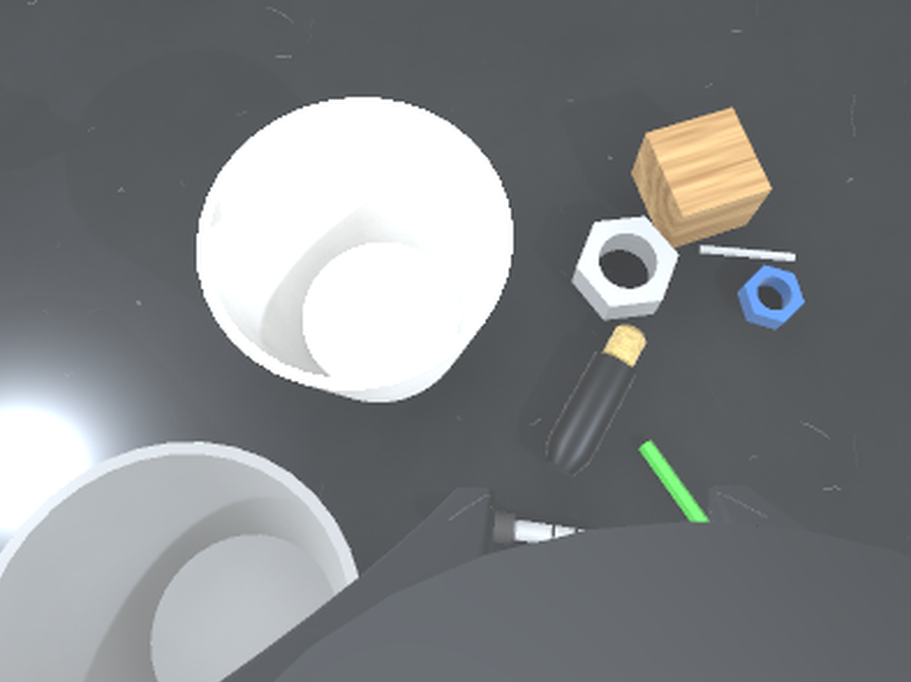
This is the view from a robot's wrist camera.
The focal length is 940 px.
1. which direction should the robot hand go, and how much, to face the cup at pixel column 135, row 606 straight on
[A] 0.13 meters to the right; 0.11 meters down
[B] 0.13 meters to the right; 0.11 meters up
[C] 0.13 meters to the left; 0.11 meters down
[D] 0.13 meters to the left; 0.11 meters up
[C]
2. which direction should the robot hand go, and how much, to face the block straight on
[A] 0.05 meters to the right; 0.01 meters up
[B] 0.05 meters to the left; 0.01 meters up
[A]
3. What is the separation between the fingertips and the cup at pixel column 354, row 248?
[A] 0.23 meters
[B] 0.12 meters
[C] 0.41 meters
[A]
